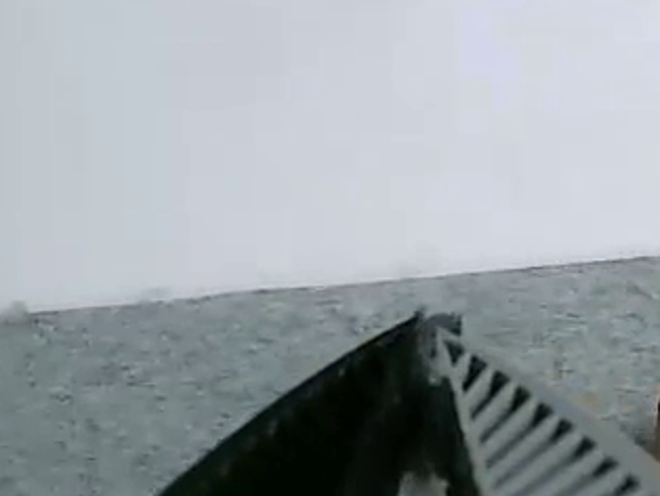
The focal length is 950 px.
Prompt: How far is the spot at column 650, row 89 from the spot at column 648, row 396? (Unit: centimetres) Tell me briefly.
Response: 18.3 centimeters or so.

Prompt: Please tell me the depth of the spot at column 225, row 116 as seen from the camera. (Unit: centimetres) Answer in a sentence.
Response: It's roughly 46.2 centimeters from the lens.

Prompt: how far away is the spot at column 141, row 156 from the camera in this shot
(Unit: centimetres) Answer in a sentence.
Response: The depth is 46.2 centimeters.

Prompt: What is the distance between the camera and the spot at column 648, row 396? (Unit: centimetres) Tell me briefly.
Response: About 40.7 centimeters.

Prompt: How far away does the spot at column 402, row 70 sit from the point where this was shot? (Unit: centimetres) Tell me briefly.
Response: Close to 46.8 centimeters.

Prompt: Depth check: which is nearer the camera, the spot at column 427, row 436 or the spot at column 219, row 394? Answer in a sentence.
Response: The spot at column 427, row 436 is in front.

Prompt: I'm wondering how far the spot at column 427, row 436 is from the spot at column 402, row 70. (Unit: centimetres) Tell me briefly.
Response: Roughly 36.3 centimeters in a straight line.

